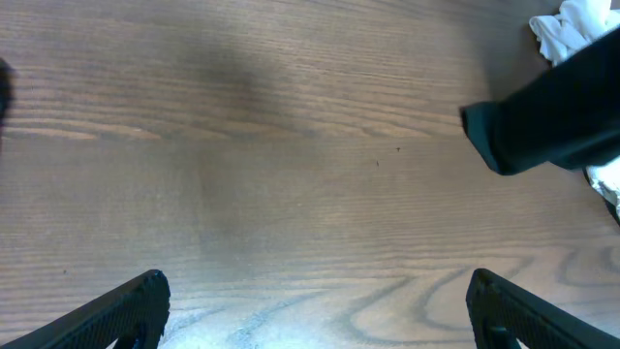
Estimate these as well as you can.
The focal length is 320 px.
### hmm, the black garment located at (x=554, y=122)... left of my hand or right? Answer in JSON.
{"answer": "right"}

### After a 50 cm push forward along its pointing axis, is the end effector still shy of the black garment located at (x=554, y=122)? Answer in JSON.
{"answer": false}

